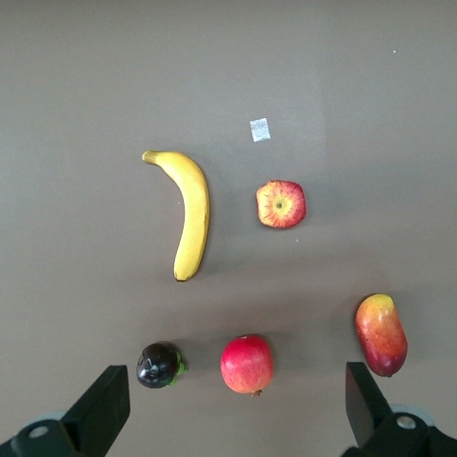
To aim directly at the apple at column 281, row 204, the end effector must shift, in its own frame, up.
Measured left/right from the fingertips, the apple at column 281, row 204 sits 3.3 centimeters right.
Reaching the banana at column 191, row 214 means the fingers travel 8.8 centimeters left, 5.6 centimeters up and 34.9 centimeters forward.
